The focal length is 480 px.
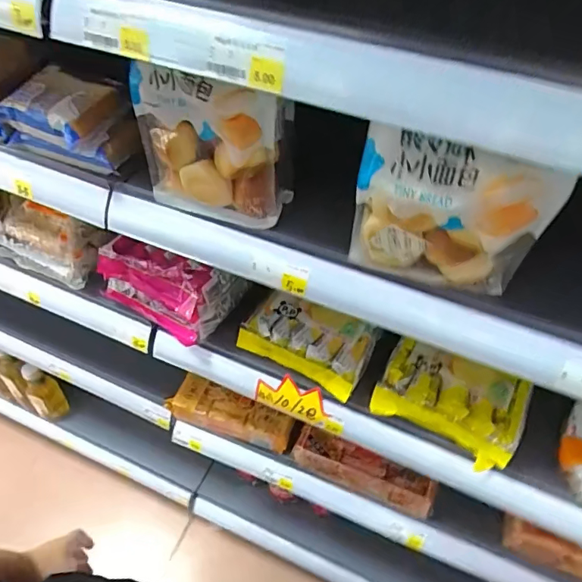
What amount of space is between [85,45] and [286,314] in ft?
1.311

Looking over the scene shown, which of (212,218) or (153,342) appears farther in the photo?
(153,342)

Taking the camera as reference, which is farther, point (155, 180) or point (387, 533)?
point (387, 533)

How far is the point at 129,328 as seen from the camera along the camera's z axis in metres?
0.723

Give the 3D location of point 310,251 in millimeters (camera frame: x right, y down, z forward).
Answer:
(19, -39, 464)

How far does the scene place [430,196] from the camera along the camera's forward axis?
1.140 ft

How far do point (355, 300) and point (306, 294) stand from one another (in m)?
0.050

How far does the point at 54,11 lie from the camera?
0.397 m

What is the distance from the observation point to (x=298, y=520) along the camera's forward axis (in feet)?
3.727

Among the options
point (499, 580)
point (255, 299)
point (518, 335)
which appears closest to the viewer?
point (518, 335)

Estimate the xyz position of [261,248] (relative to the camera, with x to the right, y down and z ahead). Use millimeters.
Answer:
(-30, -42, 472)

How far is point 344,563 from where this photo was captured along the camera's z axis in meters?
1.071

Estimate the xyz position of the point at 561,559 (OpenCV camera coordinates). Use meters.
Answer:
(0.411, 0.409, 0.724)

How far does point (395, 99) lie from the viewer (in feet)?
1.157

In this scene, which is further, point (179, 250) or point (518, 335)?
point (179, 250)

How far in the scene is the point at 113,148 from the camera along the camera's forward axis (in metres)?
0.523

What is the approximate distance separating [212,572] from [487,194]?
1.252 meters

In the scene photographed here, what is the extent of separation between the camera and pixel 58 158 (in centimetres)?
52.6

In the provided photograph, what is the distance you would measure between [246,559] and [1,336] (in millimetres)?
815

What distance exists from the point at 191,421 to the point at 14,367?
564 mm

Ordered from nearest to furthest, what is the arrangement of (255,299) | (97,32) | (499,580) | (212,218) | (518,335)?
(97,32) → (518,335) → (212,218) → (255,299) → (499,580)

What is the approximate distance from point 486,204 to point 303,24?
17.4 centimetres

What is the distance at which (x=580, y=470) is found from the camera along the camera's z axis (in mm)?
529
